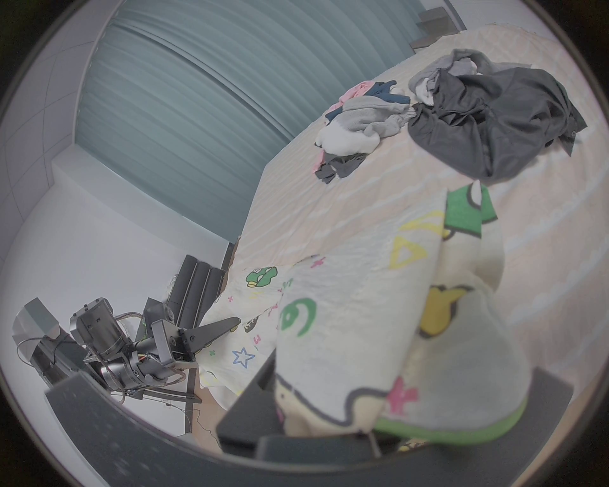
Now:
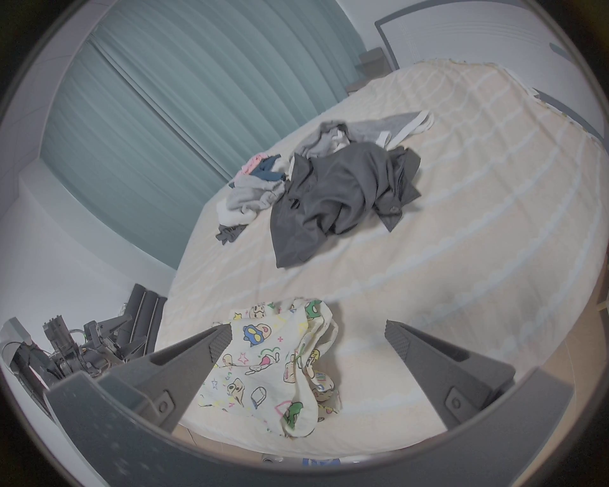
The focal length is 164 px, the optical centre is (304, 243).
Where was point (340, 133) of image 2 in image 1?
[473, 63]
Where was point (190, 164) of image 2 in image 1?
[247, 124]
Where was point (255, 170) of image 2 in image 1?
[369, 92]
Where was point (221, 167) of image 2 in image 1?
[284, 127]
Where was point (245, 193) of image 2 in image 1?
[366, 114]
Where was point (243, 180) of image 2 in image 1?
[357, 101]
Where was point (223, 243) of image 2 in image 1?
[326, 181]
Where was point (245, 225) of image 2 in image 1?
[364, 155]
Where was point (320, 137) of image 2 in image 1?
[453, 64]
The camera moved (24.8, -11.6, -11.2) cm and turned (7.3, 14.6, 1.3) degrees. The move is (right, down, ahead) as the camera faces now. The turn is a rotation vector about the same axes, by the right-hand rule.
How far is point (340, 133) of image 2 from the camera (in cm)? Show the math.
Same point in image 1: (473, 63)
Lens distortion: too large to triangulate
Depth: about 38.7 cm
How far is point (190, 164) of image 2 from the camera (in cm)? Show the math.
Same point in image 1: (247, 124)
Lens distortion: too large to triangulate
Depth: about 123.9 cm
